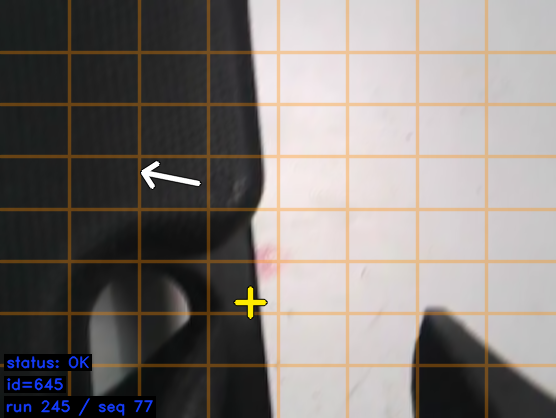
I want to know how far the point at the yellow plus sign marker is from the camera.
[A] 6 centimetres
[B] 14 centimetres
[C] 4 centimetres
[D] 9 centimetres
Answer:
B
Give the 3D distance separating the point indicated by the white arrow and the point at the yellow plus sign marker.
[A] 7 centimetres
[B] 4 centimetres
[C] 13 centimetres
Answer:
B
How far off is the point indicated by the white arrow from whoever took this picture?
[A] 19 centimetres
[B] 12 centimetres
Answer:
B
